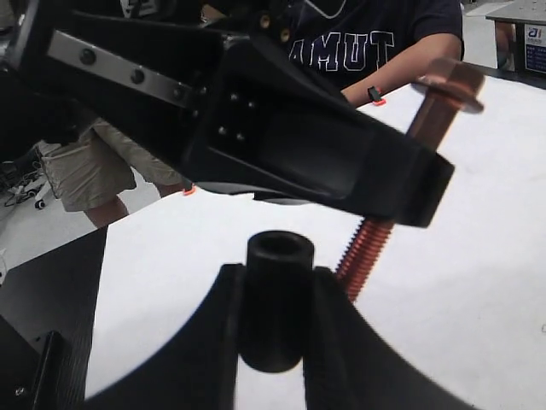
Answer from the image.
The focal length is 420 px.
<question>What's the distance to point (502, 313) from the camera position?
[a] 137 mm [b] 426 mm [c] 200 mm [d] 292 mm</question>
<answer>d</answer>
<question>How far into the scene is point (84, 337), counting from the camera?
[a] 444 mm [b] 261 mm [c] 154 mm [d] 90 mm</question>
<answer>a</answer>
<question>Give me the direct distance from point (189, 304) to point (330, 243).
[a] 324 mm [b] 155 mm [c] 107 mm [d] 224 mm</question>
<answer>b</answer>
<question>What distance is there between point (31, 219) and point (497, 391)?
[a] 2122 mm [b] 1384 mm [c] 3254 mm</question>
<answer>c</answer>
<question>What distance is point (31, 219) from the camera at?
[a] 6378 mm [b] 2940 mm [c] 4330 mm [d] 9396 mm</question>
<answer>b</answer>
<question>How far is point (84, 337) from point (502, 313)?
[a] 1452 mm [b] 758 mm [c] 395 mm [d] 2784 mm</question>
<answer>c</answer>
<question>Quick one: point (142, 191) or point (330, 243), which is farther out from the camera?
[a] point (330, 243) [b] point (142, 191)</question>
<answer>b</answer>
